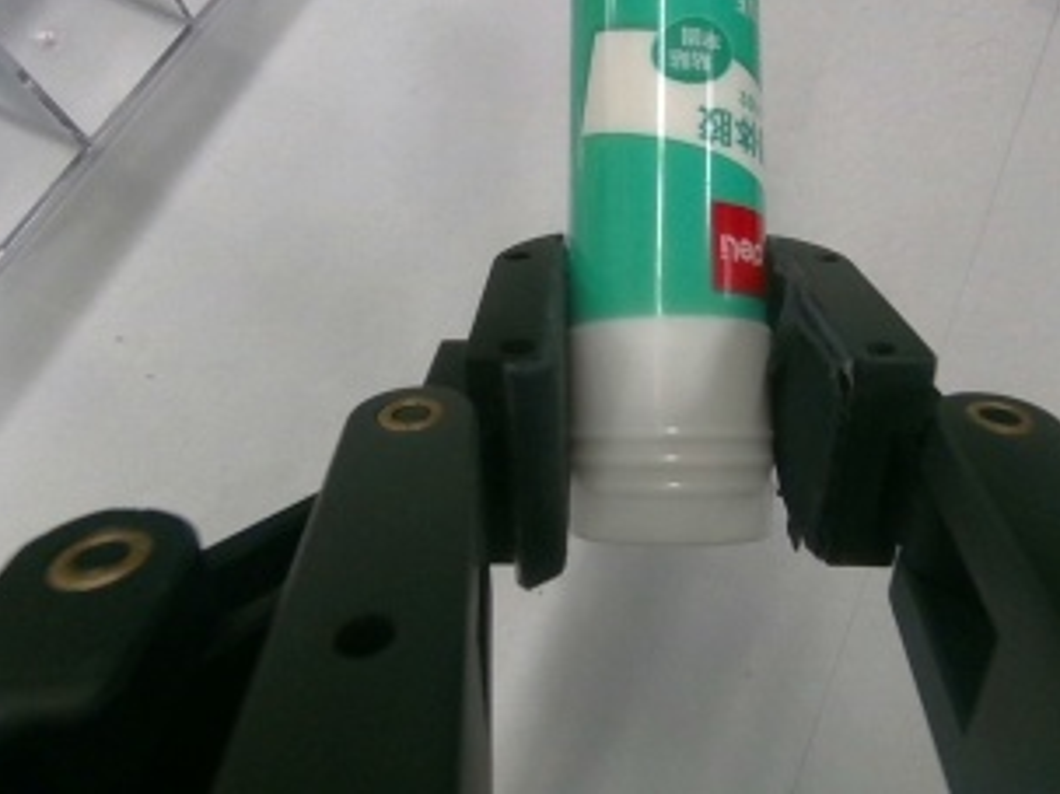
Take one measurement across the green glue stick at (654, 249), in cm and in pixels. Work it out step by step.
Physical size: about 2.4 cm
Edges: (568, 251), (764, 248)
Apparent size = sqrt((764 - 568)^2 + (251 - 248)^2) = 196 px
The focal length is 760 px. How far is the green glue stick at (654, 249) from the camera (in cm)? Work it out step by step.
Distance from the camera = focal length * physical size / apparent size = 760 * 2.4 / 196 = 9.3 cm
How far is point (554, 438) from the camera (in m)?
0.077
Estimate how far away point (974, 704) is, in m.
0.067
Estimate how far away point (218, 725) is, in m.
0.061
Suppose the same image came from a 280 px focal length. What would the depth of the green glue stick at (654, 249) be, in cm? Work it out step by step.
Distance from the camera = focal length * physical size / apparent size = 280 * 2.4 / 196 = 3.4 cm
